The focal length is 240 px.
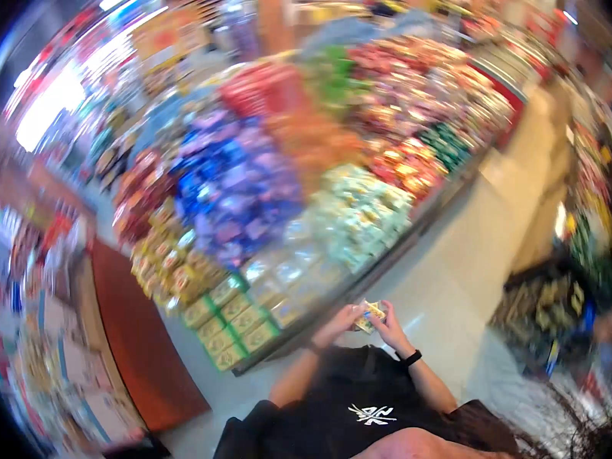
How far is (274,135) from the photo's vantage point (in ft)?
2.216

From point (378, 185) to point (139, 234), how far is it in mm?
804

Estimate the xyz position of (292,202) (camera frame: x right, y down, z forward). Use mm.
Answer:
(-42, -84, 728)

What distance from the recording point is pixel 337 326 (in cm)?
55.1

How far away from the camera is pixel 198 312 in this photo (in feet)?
2.220

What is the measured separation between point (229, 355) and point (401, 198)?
29.94 inches

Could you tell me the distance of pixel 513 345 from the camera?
89.1 cm

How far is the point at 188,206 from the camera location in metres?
0.623

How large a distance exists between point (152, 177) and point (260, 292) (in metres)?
0.521

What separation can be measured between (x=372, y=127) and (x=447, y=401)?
3.175ft

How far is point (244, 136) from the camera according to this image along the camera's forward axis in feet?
2.103

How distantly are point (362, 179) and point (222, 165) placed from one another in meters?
0.424

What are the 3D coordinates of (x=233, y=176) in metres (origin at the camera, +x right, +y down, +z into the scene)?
(-0.206, -0.148, 0.626)

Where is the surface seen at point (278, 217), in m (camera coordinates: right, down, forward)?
(-0.084, -0.036, 0.728)

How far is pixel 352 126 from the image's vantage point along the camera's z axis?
84.7cm

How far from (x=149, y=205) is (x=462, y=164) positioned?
4.210 feet

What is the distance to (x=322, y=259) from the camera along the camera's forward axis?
2.326 feet

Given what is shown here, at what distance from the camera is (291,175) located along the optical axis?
0.703 m

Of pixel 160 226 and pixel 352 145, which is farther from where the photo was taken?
pixel 352 145

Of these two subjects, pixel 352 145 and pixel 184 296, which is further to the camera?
pixel 352 145

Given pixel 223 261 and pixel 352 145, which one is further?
pixel 352 145
